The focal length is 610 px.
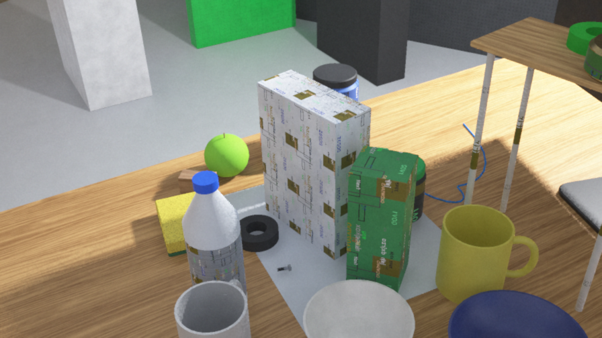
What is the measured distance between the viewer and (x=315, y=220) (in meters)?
0.884

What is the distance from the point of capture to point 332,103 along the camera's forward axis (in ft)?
2.638

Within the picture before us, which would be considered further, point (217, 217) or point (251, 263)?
point (251, 263)

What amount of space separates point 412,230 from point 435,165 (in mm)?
189

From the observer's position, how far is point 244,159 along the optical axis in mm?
1045

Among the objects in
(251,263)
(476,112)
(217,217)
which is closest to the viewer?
(217,217)

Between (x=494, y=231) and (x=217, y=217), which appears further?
(x=494, y=231)

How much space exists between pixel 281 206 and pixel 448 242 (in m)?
0.277

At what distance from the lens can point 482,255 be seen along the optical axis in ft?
2.475

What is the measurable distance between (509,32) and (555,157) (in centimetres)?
40.3

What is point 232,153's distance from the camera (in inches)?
40.47

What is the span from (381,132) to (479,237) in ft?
1.273

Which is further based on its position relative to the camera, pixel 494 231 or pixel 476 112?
pixel 476 112

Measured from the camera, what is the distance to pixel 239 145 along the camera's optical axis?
1039mm

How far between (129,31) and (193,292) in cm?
217.5

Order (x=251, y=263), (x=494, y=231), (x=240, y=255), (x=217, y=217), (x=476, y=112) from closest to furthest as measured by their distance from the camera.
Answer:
(x=217, y=217) < (x=240, y=255) < (x=494, y=231) < (x=251, y=263) < (x=476, y=112)

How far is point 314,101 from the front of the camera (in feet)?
2.657

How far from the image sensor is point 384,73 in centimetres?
285.1

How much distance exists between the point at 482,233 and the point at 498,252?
0.087 metres

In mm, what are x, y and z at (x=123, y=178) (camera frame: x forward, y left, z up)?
(1075, 311, -17)

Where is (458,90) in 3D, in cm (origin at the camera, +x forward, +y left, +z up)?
(132.5, -34.1, 17.1)

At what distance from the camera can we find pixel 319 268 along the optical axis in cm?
87.3

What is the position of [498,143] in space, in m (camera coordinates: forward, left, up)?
(1.139, -0.368, 0.047)
